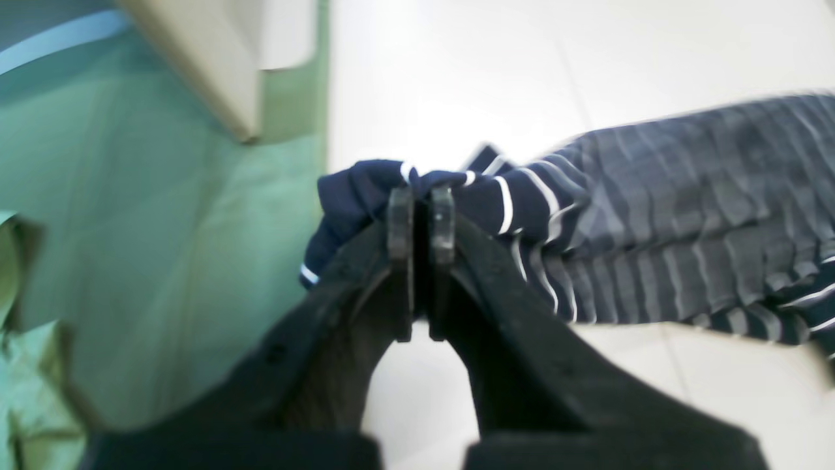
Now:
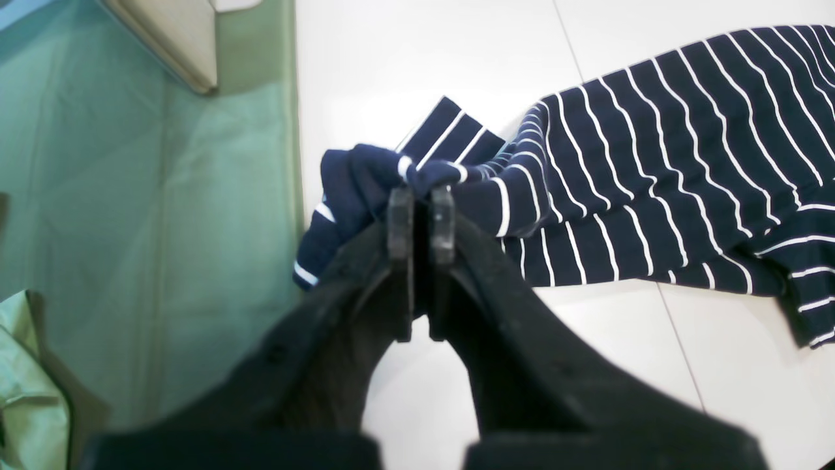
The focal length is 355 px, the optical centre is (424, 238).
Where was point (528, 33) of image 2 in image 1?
[547, 96]
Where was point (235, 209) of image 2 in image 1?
[265, 252]
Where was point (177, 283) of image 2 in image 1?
[204, 322]
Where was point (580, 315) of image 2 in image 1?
hidden
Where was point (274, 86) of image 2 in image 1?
[309, 138]
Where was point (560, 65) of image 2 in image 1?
[577, 126]
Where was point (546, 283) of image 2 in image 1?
hidden
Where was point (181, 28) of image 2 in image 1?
[230, 86]
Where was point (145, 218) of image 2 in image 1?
[178, 257]
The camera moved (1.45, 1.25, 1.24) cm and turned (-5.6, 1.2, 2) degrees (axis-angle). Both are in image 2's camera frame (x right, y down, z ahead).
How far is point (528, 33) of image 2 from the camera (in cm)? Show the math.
Same point in image 1: (547, 96)
Lens distortion: small
With the camera's turn undone = (547, 96) rotated by (5.6, -1.2, -2) degrees = (538, 51)
Shift in y = 51 - 33 = 18 px
Pixels from centre = 51 - 238 = -187 px
Depth = (focal length × move down - pixels from centre × move ahead) / shift = (355 × 1.25 - (-187) × 1.24) / 18 = (443.75 - (-231.88)) / 18 = 675.63 / 18 = 37.5 cm
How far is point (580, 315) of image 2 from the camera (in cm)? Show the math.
Same point in image 1: hidden, so can't triangulate
Depth by eye ≈ 30.0 cm
